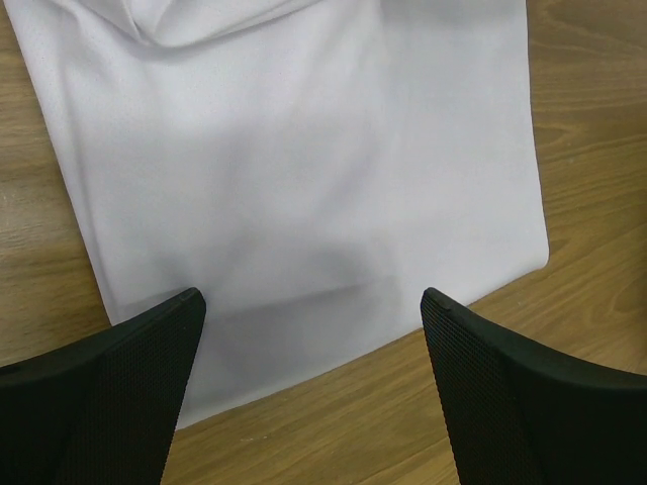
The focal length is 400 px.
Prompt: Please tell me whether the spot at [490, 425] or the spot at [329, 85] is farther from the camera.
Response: spot at [329, 85]

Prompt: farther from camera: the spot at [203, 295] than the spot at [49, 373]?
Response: yes

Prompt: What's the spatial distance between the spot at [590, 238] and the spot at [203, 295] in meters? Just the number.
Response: 0.271

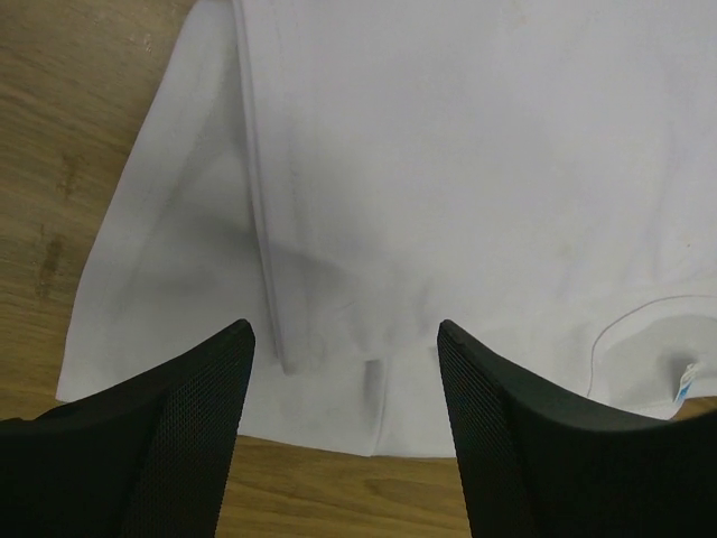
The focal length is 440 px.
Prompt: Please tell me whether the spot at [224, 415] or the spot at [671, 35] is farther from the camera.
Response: spot at [671, 35]

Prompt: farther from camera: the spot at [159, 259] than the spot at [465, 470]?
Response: yes

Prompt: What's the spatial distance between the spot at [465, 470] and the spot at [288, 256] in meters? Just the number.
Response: 0.103

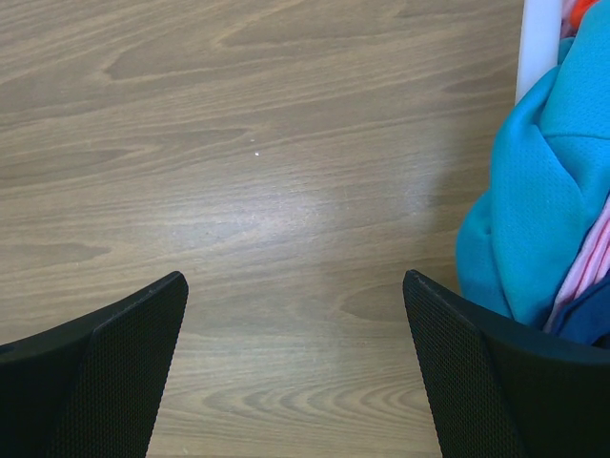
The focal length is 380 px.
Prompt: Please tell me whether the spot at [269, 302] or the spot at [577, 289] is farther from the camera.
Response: spot at [269, 302]

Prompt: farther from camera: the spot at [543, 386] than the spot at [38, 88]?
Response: no

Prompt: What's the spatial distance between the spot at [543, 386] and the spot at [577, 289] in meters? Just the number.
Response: 0.083

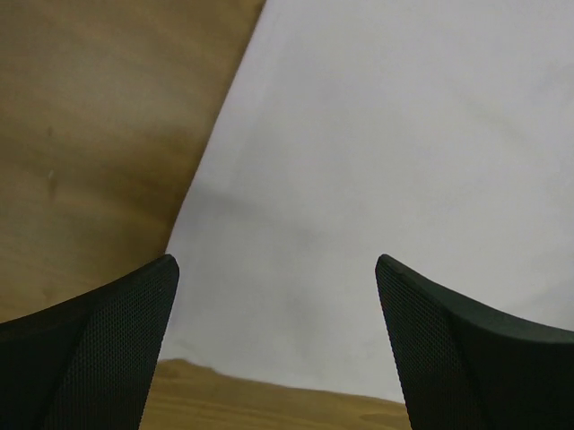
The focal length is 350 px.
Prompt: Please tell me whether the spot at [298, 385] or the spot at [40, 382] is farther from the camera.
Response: spot at [298, 385]

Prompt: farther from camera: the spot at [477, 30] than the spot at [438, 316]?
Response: yes

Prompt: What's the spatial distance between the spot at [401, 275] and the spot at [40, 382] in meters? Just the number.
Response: 0.101

